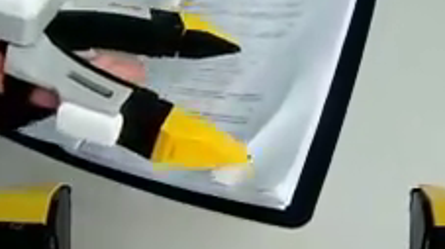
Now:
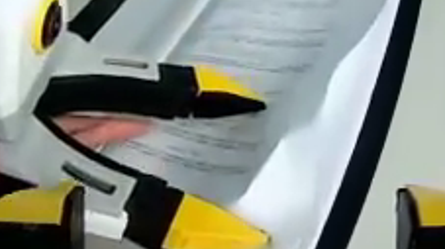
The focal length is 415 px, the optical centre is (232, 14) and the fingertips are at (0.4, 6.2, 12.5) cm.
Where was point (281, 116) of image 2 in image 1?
[261, 72]
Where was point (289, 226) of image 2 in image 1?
[274, 154]
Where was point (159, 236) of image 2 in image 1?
[150, 142]
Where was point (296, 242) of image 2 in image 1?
[282, 166]
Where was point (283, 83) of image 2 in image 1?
[262, 46]
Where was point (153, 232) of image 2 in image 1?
[145, 138]
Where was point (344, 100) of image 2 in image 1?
[316, 60]
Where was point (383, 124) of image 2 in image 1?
[350, 78]
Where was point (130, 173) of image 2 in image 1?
[126, 85]
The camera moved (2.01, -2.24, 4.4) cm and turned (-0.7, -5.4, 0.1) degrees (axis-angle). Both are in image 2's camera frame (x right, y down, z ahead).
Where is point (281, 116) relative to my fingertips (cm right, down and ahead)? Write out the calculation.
Same point in image 1: (261, 72)
Lens distortion: small
Without the rotation = (261, 72) rotated by (0.7, 5.4, -0.1) degrees = (301, 67)
Shift in y = 67 - 116 = -49 px
Pixels from centre = 67 - 14 = 53 px
Depth = (focal length * move down - pixels from centre * move ahead) / shift = (415 * (-2.24) - 53 * 4.4) / (-49) = (-929.6 - 233.2) / (-49) = -1162.8 / (-49) = 23.7 cm
Right of the camera: about 2.9 cm
Down from the camera: about 6.0 cm
From the fingertips = (right, down, depth) - fingertips = (2.9, 6.0, 23.7) - (0.4, 6.2, 12.5) = (2.5, -0.2, 11.2) cm
Between the fingers? no
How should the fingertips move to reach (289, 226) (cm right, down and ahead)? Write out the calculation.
Same point in image 1: (274, 154)
Lens distortion: too large to triangulate
Estimated depth: about 17.7 cm
Right of the camera: about 2.7 cm
Down from the camera: about 10.0 cm
From the fingertips = (right, down, depth) - fingertips = (2.7, 10.0, 17.7) - (0.4, 6.2, 12.5) = (2.3, 3.8, 5.2) cm
Between the fingers? no
